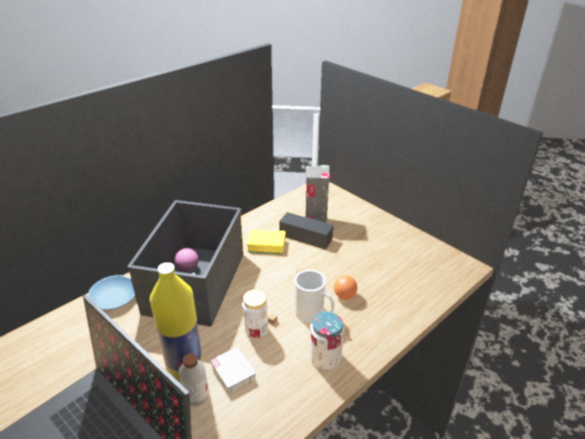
(1) At what distance from the camera does the ball at (345, 287) appear in m?
Solution: about 1.33 m
(2) Is the jar at (255, 314) in excess of 0.9 m from the lens? (Y/N)
Solution: Y
(3) Compute the depth of the block at (306, 230) in camera coordinates. Measure in m.
Solution: about 1.54 m
